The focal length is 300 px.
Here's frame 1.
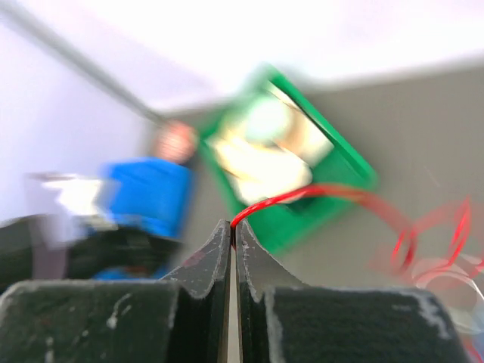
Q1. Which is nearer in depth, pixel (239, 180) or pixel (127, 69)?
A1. Pixel (239, 180)

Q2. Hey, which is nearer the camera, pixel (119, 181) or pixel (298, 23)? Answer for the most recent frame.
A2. Pixel (298, 23)

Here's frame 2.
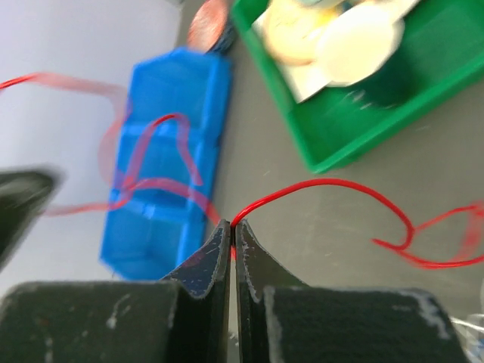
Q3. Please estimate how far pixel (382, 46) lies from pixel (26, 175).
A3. 304 millimeters

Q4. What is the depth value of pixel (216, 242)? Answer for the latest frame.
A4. 108 millimeters

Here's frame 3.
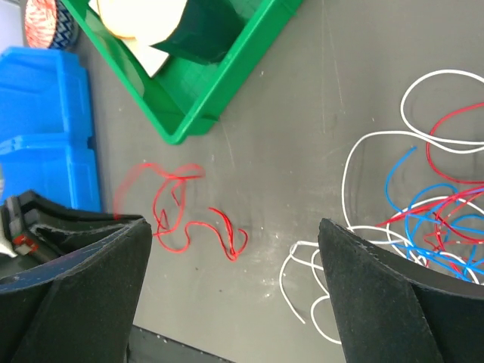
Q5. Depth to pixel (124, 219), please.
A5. 325 millimeters

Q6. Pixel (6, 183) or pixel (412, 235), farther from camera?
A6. Pixel (6, 183)

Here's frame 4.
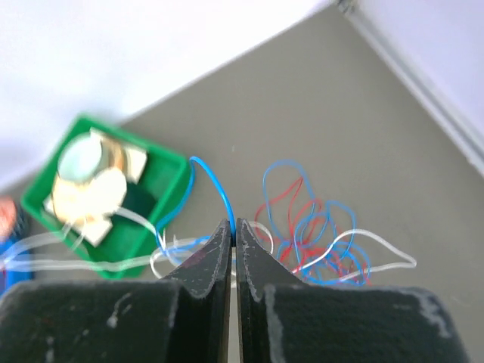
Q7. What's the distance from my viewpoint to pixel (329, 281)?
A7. 421 millimeters

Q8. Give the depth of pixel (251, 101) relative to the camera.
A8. 603 millimeters

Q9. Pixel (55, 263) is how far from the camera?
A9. 631 millimeters

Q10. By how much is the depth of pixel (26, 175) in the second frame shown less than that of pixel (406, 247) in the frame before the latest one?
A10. 87 millimeters

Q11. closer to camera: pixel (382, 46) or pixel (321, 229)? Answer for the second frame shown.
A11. Pixel (382, 46)

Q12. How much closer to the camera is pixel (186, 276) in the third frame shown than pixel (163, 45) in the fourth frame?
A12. 194 millimeters

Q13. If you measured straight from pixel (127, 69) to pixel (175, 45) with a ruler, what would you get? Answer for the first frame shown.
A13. 220 millimeters

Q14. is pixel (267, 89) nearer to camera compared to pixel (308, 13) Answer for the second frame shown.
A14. No

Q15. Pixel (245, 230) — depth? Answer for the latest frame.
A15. 125 millimeters

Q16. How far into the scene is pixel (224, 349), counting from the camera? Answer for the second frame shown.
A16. 64 millimeters

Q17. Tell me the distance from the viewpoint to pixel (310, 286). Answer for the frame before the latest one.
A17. 333 millimeters

